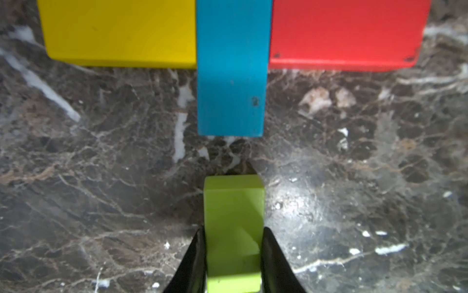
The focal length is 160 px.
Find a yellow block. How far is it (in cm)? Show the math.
Position in the image: (118, 33)
Opposite edges: (43, 34), (196, 34)
Span in the image = 196 - 43 = 153 px
True span ~ 6.1 cm
Distance = focal length * true span / span in the image = 160 * 6.1 / 153 = 6.4 cm
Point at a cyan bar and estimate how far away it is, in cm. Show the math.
Position in the image: (232, 75)
Opposite edges: (197, 68), (267, 68)
Span in the image = 267 - 197 = 70 px
True span ~ 2.9 cm
Distance = focal length * true span / span in the image = 160 * 2.9 / 70 = 6.6 cm
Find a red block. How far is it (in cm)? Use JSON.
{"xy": [347, 33], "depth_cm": 6.5}
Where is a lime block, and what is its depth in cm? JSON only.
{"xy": [234, 203], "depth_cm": 7.9}
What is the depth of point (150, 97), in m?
0.084
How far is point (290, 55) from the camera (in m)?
0.066
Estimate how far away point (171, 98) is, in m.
0.084
